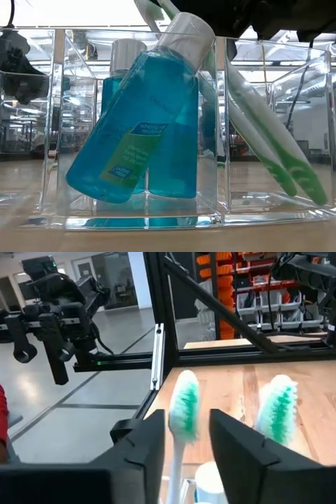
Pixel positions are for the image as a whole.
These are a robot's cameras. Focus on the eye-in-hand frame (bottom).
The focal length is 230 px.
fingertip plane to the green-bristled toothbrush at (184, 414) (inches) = 0.3
